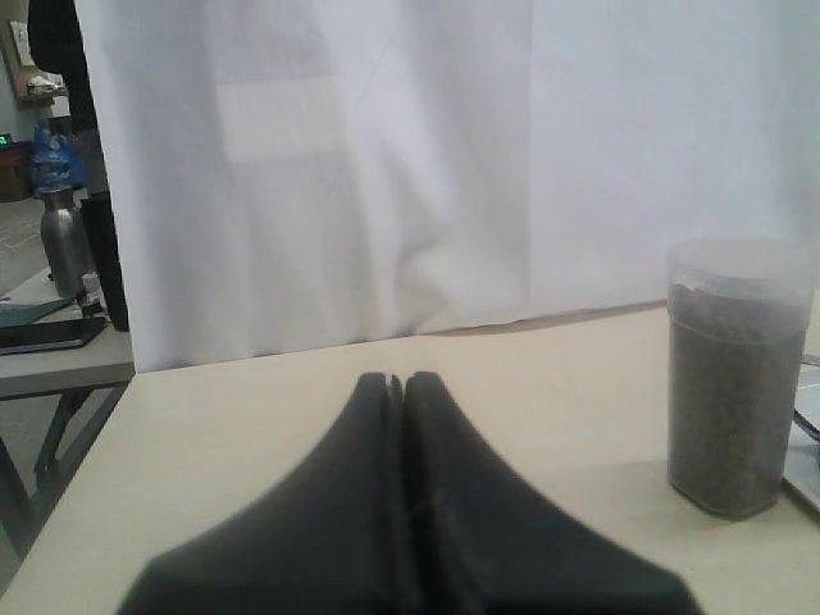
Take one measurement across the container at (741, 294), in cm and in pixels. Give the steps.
Physical size ≈ 18.6 cm
Edges: (743, 238), (743, 515)
Size in pixels = 515 − 238 = 277 px
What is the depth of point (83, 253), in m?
1.063
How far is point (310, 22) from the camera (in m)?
0.612
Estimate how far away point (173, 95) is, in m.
0.625
